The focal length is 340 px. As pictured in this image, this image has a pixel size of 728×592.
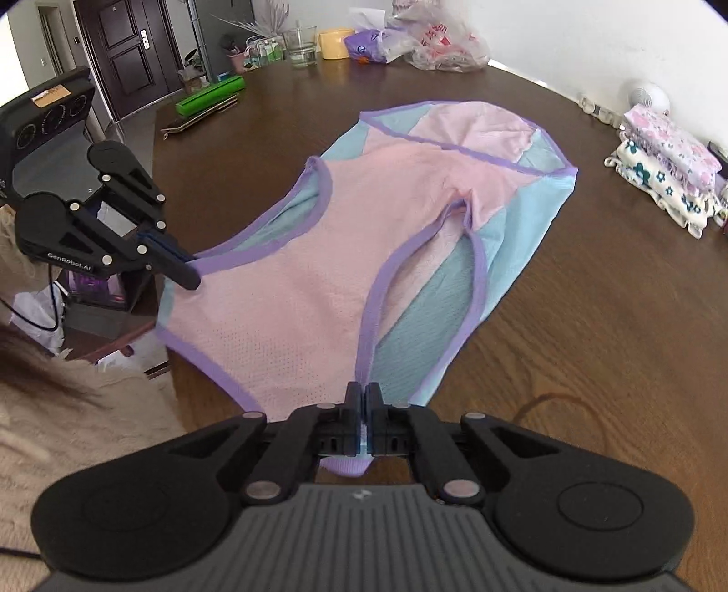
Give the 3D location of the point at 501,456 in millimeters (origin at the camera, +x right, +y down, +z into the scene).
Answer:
(29, 31, 63)

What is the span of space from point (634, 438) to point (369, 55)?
0.829 meters

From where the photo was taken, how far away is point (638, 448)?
0.162 m

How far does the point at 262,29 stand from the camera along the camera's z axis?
173.7cm

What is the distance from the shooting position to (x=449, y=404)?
20.0 centimetres

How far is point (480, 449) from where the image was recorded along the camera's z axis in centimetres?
7.2

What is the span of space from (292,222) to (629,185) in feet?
1.413

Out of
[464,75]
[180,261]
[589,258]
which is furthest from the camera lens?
[464,75]

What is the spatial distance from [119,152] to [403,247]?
0.254 metres

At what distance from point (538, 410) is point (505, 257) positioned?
0.126 metres

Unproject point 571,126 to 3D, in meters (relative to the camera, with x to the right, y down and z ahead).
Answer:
(0.343, -0.300, 0.426)

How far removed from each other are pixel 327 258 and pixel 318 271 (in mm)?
15

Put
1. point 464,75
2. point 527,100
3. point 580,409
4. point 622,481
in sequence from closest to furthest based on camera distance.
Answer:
point 622,481, point 580,409, point 527,100, point 464,75

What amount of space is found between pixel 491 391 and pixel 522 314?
0.067 meters

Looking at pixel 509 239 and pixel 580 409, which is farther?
pixel 509 239

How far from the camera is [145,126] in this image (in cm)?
276.4

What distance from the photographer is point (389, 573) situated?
0.036 metres

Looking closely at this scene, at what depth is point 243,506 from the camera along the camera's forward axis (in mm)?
50

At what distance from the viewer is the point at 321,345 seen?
0.745ft

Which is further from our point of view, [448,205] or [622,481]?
[448,205]

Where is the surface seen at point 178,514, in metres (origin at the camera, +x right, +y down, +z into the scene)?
(-0.031, 0.035, 0.043)

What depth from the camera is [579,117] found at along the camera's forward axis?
17.91 inches

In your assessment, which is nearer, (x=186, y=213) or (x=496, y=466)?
(x=496, y=466)
